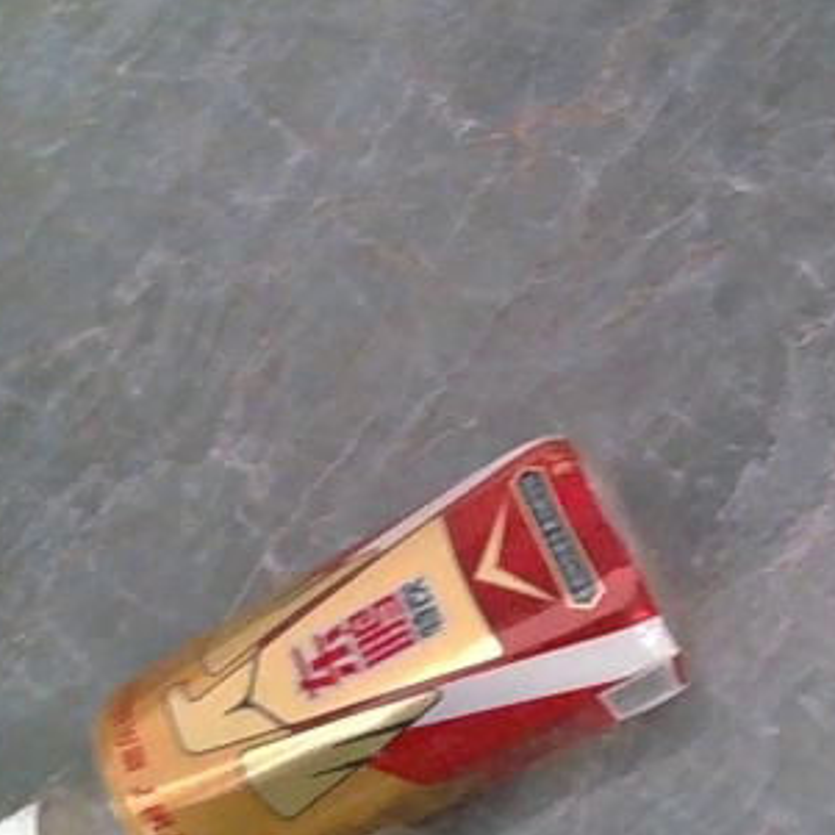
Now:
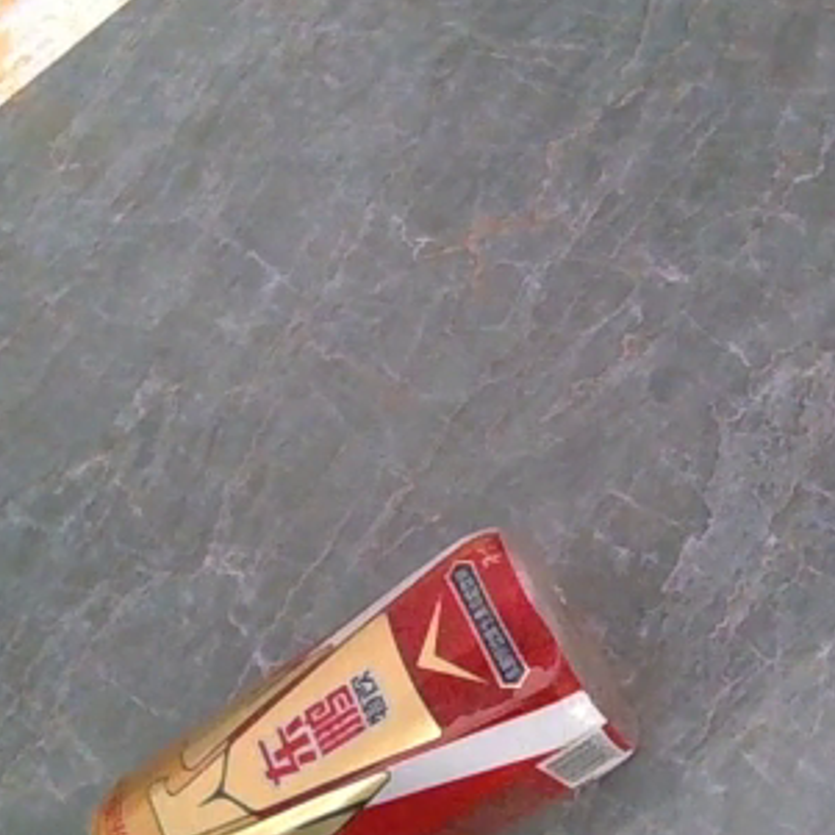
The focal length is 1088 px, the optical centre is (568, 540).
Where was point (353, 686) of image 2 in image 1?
[403, 595]
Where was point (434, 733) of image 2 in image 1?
[492, 652]
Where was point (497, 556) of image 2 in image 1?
[569, 464]
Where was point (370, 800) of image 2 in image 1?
[416, 720]
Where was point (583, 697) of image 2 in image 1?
[658, 624]
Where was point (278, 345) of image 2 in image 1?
[301, 224]
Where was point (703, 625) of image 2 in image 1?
[761, 558]
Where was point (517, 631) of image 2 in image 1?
[591, 547]
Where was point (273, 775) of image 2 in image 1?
[309, 686]
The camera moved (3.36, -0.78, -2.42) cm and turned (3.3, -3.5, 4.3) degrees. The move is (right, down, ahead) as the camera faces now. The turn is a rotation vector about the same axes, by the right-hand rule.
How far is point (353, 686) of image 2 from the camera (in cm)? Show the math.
Same point in image 1: (403, 595)
Lens distortion: small
Without the rotation = (403, 595) rotated by (-3.3, 3.5, -4.3) degrees = (477, 667)
Shift in x = 477 - 353 = 124 px
Pixels from centre = 477 - 568 = -91 px
Depth = (focal length * move right - pixels from centre * move ahead) / shift = (1088 * 3.36 - (-91) * (-2.42)) / 124 = (3655.68 - 220.22) / 124 = 3435.46 / 124 = 27.7 cm
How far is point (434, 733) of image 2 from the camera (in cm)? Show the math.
Same point in image 1: (492, 652)
Lens distortion: small
Without the rotation = (492, 652) rotated by (-3.3, 3.5, -4.3) degrees = (569, 718)
Shift in x = 569 - 434 = 135 px
Pixels from centre = 569 - 568 = 1 px
Depth = (focal length * move right - pixels from centre * move ahead) / shift = (1088 * 3.36 - 1 * (-2.42)) / 135 = (3655.68 - (-2.42)) / 135 = 3658.1 / 135 = 27.1 cm
